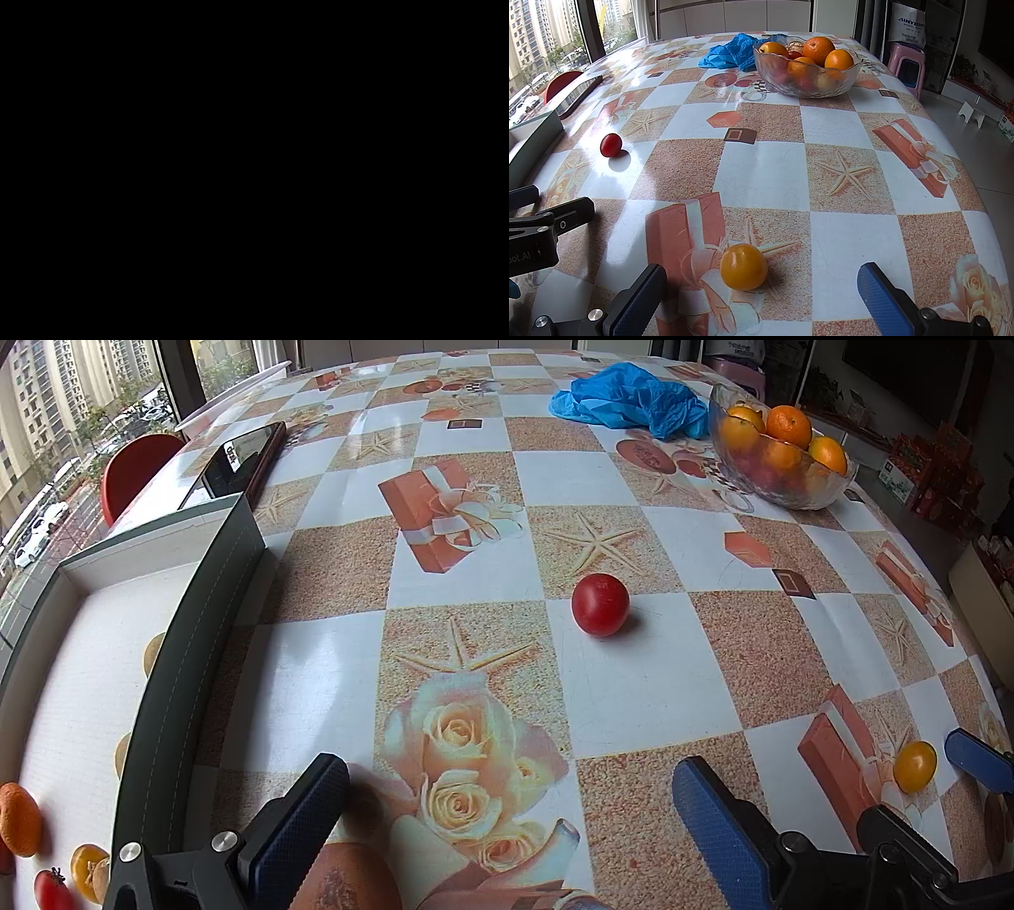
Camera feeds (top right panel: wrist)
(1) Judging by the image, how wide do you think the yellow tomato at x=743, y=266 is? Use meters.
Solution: 0.023 m
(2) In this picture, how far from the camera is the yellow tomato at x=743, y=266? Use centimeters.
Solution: 9.8 cm
